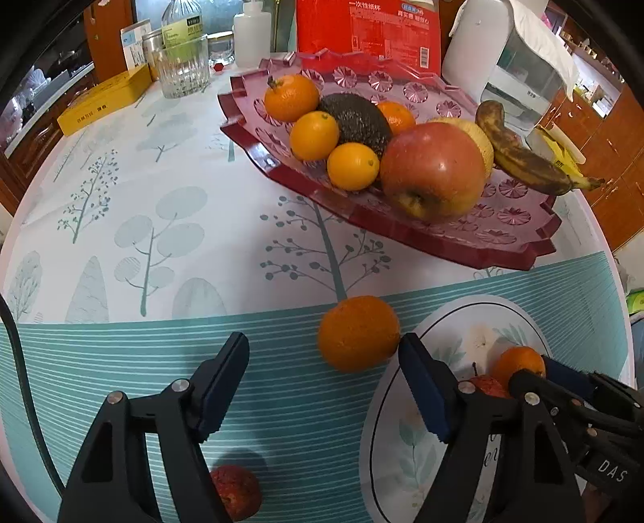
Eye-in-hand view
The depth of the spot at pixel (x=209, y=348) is 126 millimeters.
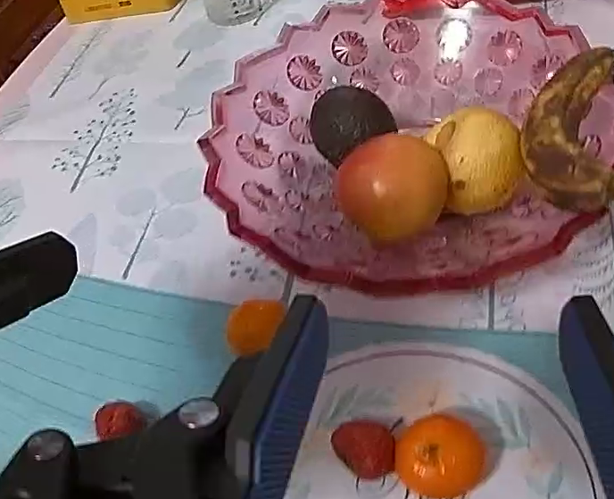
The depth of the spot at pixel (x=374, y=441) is 258 millimeters.
